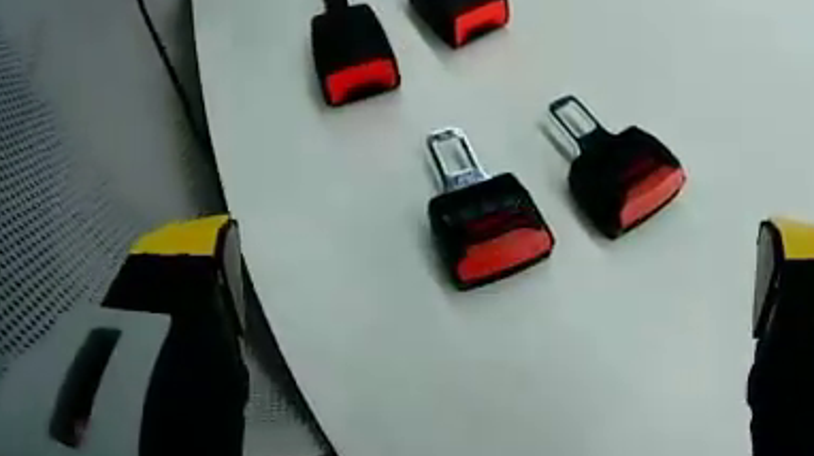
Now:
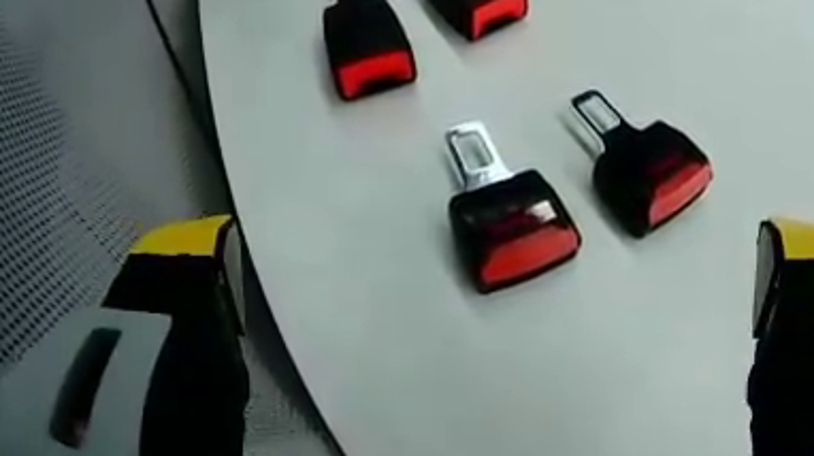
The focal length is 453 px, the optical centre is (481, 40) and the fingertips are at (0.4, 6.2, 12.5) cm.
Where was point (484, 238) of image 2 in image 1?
[462, 238]
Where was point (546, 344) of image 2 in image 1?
[526, 342]
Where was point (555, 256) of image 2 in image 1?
[530, 256]
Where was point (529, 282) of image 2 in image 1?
[505, 280]
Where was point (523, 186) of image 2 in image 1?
[498, 188]
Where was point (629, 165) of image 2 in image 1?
[603, 168]
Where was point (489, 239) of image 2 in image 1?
[466, 239]
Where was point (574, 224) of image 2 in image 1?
[547, 226]
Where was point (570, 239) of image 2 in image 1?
[543, 240]
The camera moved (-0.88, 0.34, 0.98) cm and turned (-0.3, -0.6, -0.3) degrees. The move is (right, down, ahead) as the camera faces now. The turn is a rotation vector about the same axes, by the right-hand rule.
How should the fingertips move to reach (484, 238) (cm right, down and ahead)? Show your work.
Match in image 1: (462, 238)
Lens distortion: too large to triangulate
Estimated depth ≈ 18.3 cm
Right of the camera ≈ 0.1 cm
Down from the camera ≈ 8.6 cm
From the fingertips = (right, down, depth) - fingertips = (0.1, 8.6, 18.3) - (0.4, 6.2, 12.5) = (-0.3, 2.4, 5.8) cm
Would the fingertips close on that exact spot? no
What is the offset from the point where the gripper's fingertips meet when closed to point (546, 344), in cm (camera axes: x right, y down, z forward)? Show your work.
Match in image 1: (526, 342)
Lens distortion: too large to triangulate
Estimated depth ≈ 16.4 cm
Right of the camera ≈ 2.8 cm
Down from the camera ≈ 13.3 cm
From the fingertips = (right, down, depth) - fingertips = (2.8, 13.3, 16.4) - (0.4, 6.2, 12.5) = (2.4, 7.1, 3.9) cm
Would the fingertips close on that exact spot? no
